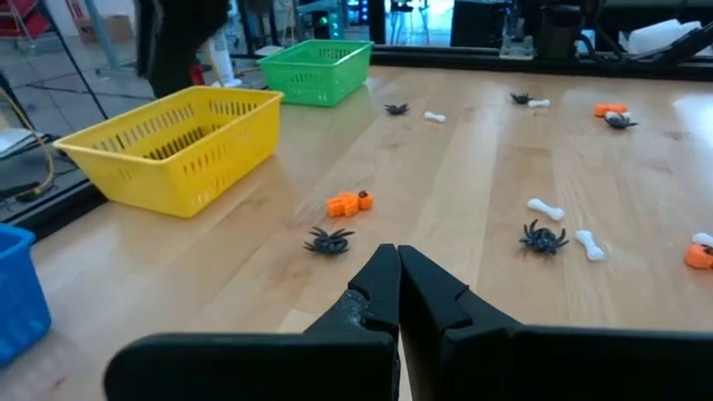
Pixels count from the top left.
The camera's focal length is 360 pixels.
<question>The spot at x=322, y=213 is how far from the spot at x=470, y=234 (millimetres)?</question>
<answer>107 millimetres</answer>
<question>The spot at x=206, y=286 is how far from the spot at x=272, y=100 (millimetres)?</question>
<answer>178 millimetres</answer>
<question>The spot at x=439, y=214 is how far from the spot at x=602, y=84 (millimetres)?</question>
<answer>407 millimetres</answer>
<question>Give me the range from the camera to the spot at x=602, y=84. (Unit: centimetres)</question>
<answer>49.8 centimetres</answer>
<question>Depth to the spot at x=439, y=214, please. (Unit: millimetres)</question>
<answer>261 millimetres</answer>
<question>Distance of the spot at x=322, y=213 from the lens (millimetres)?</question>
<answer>271 millimetres</answer>
